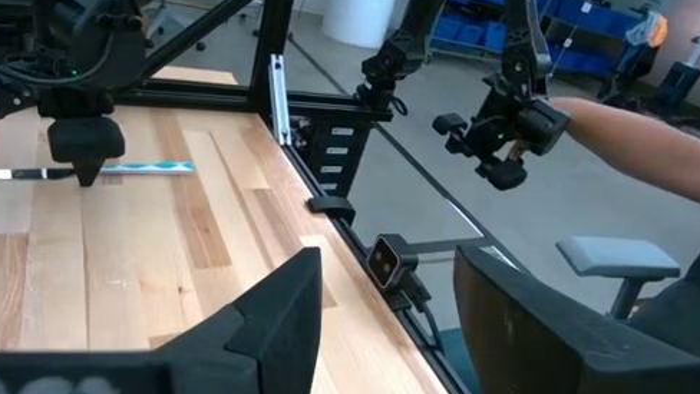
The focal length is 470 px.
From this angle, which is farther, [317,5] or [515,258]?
[317,5]

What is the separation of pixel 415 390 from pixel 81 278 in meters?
0.31

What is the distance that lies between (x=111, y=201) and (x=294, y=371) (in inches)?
19.76

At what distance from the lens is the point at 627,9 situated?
4.56 meters

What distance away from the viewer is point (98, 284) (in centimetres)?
40.9

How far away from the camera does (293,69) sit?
11.771 feet

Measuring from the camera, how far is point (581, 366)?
59 millimetres

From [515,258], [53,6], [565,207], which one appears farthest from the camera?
[565,207]

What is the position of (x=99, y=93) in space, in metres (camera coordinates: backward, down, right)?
(-0.464, -0.104, -0.252)

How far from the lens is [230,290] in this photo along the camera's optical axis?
44.7 cm

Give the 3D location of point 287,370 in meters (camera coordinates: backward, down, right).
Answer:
(-0.071, 0.026, -0.009)

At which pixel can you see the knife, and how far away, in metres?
(134,169), 0.563 metres

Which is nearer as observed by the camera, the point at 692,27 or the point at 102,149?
the point at 102,149

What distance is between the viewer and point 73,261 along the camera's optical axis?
0.42m

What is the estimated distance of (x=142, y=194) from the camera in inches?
20.98

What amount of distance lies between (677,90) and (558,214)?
9.144ft

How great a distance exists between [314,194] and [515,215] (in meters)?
2.27

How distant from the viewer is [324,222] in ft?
1.92
